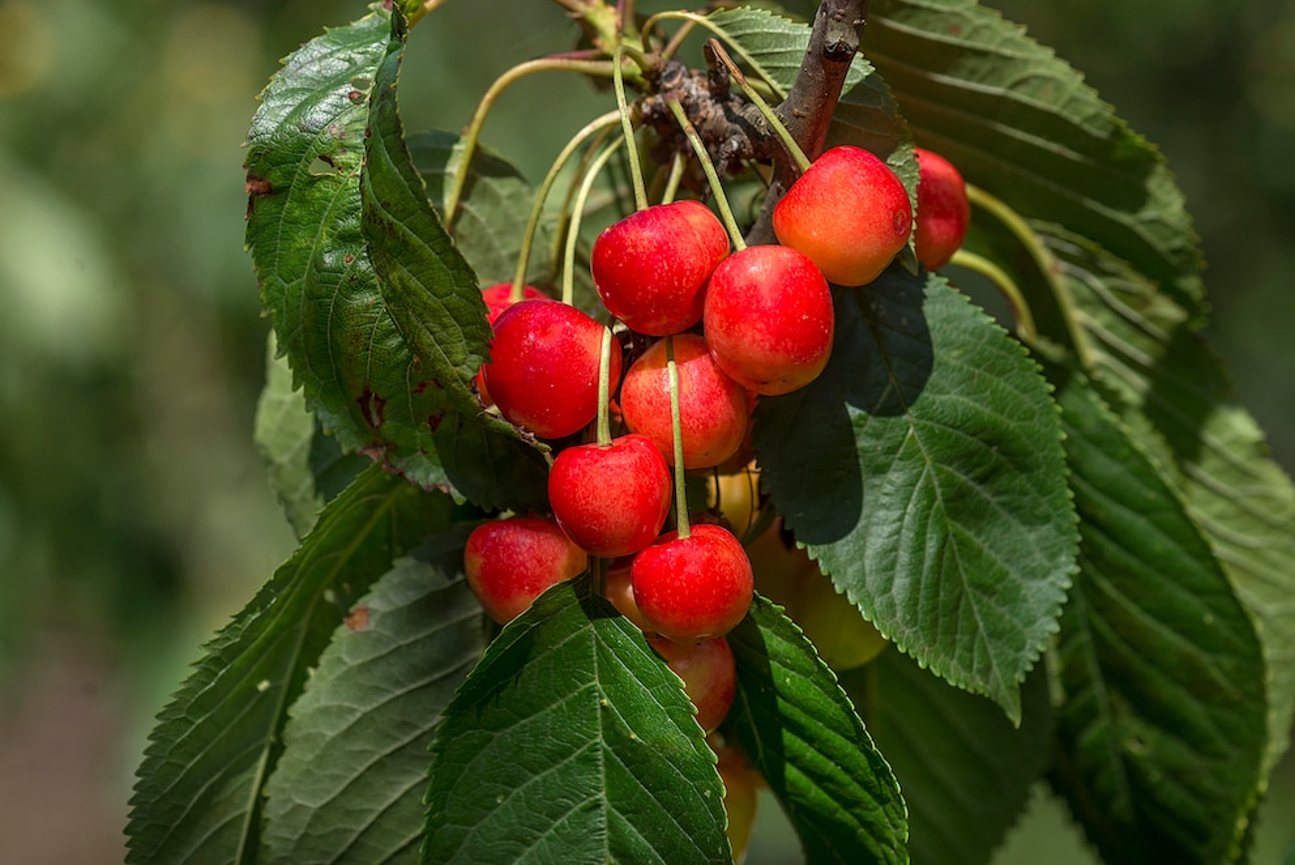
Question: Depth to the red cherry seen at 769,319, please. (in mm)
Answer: 253 mm

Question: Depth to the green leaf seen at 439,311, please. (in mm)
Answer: 257 mm

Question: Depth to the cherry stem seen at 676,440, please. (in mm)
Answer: 262 mm

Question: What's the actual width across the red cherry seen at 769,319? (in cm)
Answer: 2.1 cm

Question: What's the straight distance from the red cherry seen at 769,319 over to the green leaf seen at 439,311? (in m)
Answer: 0.048 m

